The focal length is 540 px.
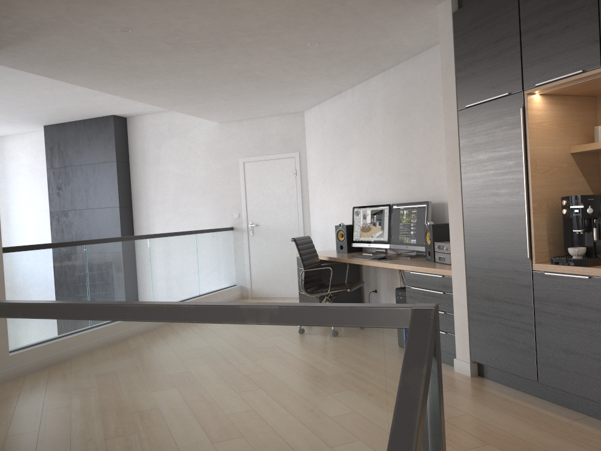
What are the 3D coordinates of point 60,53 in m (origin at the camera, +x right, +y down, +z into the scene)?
(-2.02, -1.45, 4.50)

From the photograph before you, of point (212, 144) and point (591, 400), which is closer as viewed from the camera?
point (591, 400)

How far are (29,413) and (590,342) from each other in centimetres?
274

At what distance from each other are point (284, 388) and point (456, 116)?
2955mm

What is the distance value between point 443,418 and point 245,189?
704cm

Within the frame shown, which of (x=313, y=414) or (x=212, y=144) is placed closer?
(x=313, y=414)

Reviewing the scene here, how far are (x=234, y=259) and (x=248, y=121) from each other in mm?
2104

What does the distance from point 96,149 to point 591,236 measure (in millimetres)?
7672

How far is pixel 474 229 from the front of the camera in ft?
12.3

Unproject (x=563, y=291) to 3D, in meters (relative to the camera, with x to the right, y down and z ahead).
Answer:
(1.51, 0.38, 3.09)

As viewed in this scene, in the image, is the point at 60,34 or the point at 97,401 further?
the point at 60,34

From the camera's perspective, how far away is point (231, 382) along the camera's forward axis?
56.8 inches

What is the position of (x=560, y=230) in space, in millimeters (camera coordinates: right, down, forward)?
(1616, 28, 3347)

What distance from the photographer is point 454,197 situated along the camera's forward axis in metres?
3.91

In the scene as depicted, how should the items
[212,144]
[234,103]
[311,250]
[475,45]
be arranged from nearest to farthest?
1. [475,45]
2. [311,250]
3. [234,103]
4. [212,144]

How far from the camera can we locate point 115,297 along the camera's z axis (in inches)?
228

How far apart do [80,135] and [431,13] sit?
664cm

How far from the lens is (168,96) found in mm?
6264

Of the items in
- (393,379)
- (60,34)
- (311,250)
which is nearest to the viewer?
(393,379)

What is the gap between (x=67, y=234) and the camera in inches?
356

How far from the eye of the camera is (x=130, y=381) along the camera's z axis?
61.8 inches

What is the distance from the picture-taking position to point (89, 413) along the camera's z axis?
1.63 meters

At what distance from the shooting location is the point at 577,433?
9.27 feet
